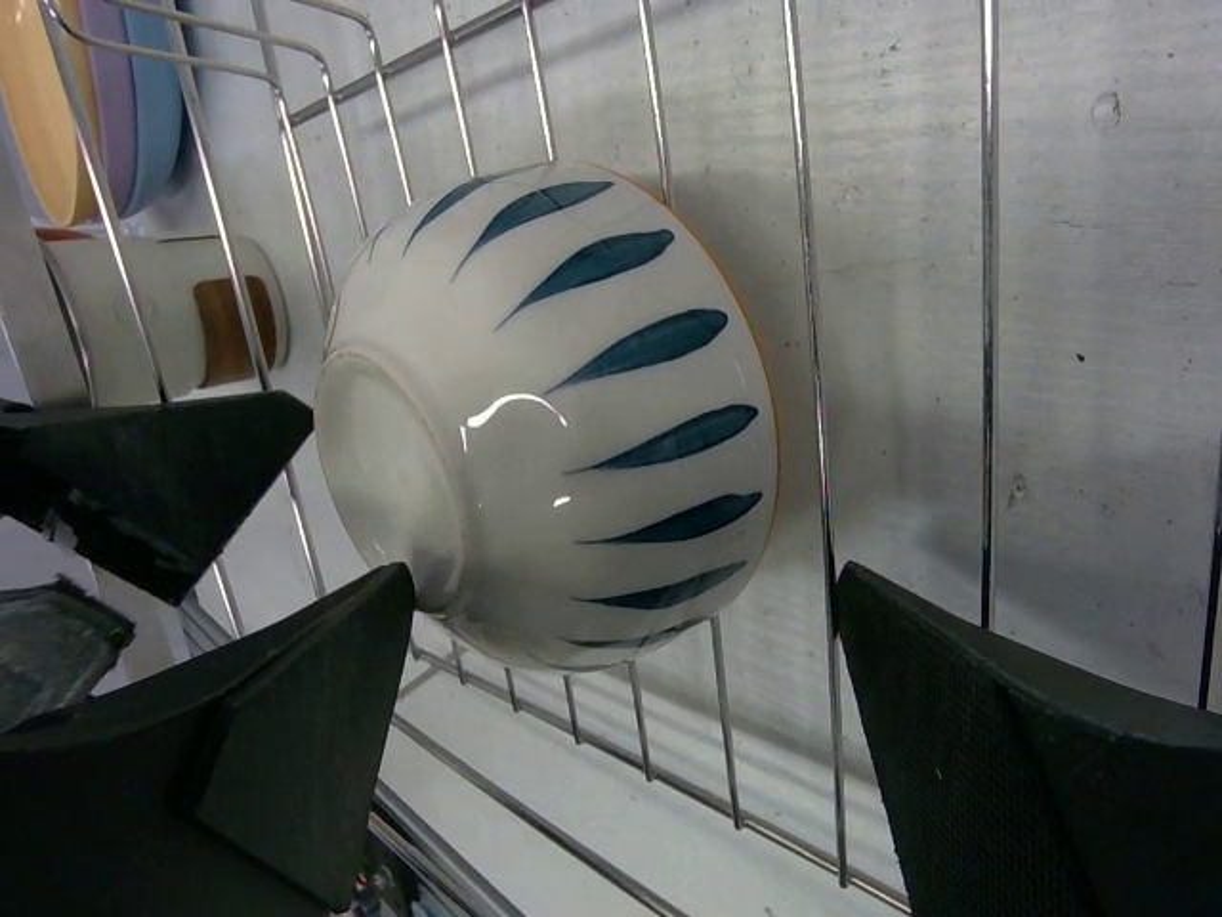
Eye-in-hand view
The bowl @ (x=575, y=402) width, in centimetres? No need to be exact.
9 centimetres
